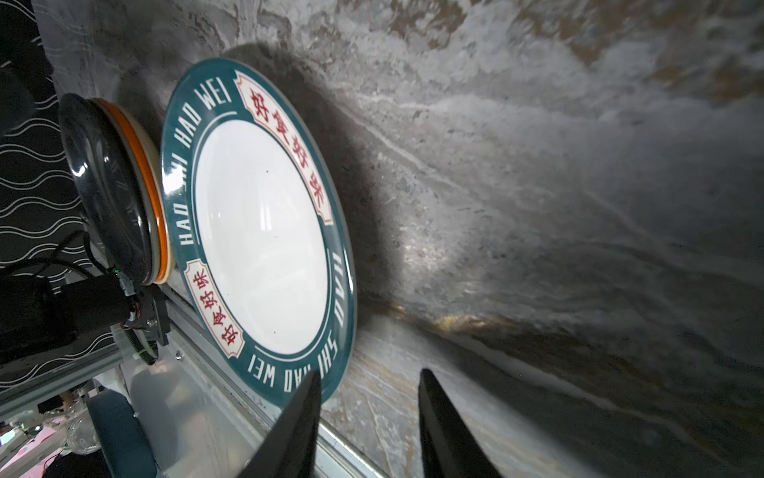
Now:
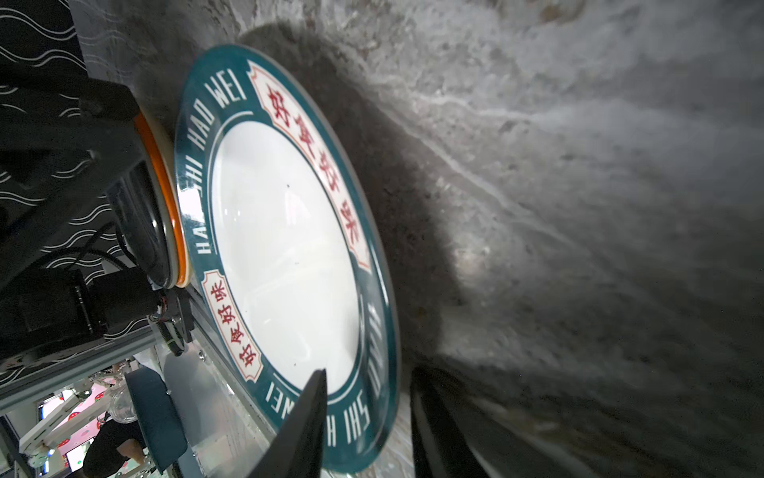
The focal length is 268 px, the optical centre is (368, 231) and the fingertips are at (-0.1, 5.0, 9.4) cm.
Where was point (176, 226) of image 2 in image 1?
[159, 220]
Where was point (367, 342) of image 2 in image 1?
[333, 286]
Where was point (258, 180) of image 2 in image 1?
[241, 170]
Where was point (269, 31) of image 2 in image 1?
[250, 48]
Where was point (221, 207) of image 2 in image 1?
[206, 200]
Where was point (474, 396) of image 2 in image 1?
[414, 316]
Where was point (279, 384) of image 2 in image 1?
[261, 354]
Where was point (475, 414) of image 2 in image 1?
[415, 330]
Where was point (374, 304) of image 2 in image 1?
[337, 251]
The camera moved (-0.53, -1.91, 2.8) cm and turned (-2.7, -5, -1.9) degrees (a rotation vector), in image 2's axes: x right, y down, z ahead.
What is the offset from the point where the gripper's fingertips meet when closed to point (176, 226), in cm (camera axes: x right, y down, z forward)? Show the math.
Match in image 1: (159, 220)
Lens distortion: small
With the camera's turn undone = (159, 220) rotated by (2.7, 5, 1.9) degrees = (194, 202)
Parallax in y = 202 - 226 = -24 px
Pixels from centre = 202 - 231 = -29 px
Depth = (focal length × move down - pixels from centre × move ahead) / parallax = (268 × (-1.91) - (-29) × 2.8) / (-24) = (-511.88 - (-81.2)) / (-24) = -430.68 / (-24) = 17.9 cm
Right of the camera = (x - centre x) × depth / focal length = (176 - 368) × 17.9 / 268 = -12.8 cm
Down from the camera = (y - centre y) × depth / focal length = (226 - 231) × 17.9 / 268 = -0.3 cm
Offset = (right, down, depth) - fingertips = (-12.8, -0.3, 17.9) - (-0.1, 5.0, 9.4) = (-12.7, -5.3, 8.5) cm
Would the fingertips close on that exact spot? no
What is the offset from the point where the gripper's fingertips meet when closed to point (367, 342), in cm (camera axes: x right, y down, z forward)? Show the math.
Match in image 1: (333, 286)
Lens distortion: small
With the camera's turn undone = (333, 286) rotated by (2.7, 5, 1.9) degrees = (355, 272)
Parallax in y = 272 - 342 = -70 px
Pixels from centre = 272 - 231 = 41 px
Depth = (focal length × move down - pixels from centre × move ahead) / parallax = (268 × (-1.91) - 41 × 2.8) / (-70) = (-511.88 - 114.8) / (-70) = -626.68 / (-70) = 9.0 cm
Right of the camera ≈ 0.0 cm
Down from the camera ≈ 3.5 cm
Offset = (right, down, depth) - fingertips = (0.0, 3.5, 9.0) - (-0.1, 5.0, 9.4) = (0.1, -1.5, -0.4) cm
Would the fingertips close on that exact spot? maybe
